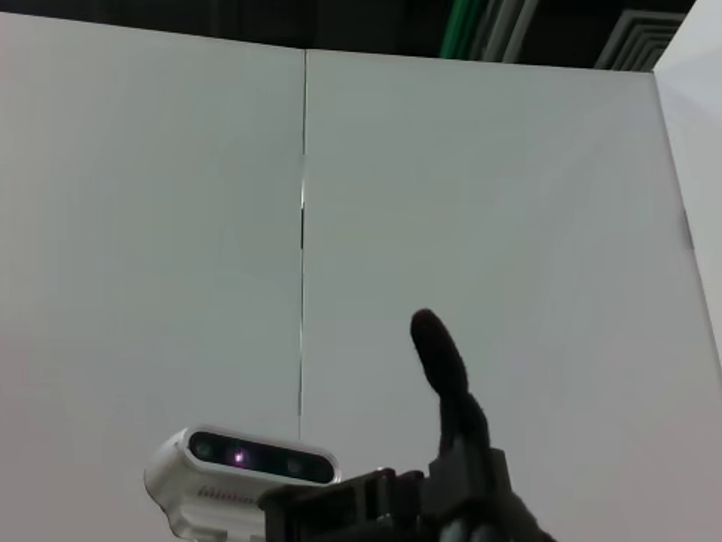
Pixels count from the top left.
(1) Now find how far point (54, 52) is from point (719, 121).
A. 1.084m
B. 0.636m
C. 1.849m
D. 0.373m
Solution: B
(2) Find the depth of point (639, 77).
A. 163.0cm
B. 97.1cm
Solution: B
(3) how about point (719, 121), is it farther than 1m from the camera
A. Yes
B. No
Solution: B
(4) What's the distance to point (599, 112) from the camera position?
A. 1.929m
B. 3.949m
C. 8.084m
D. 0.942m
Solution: D
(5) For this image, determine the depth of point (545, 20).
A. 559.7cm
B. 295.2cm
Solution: B
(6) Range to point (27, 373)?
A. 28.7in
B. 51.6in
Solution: A
